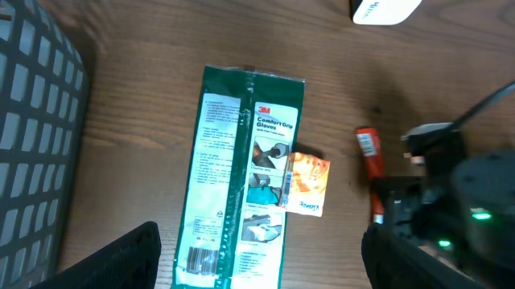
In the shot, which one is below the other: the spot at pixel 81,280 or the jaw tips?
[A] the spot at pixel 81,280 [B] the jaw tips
A
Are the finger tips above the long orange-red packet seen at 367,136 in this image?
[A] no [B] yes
A
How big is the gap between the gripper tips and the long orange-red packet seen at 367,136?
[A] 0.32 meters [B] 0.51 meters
A
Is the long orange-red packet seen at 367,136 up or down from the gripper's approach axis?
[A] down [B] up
A
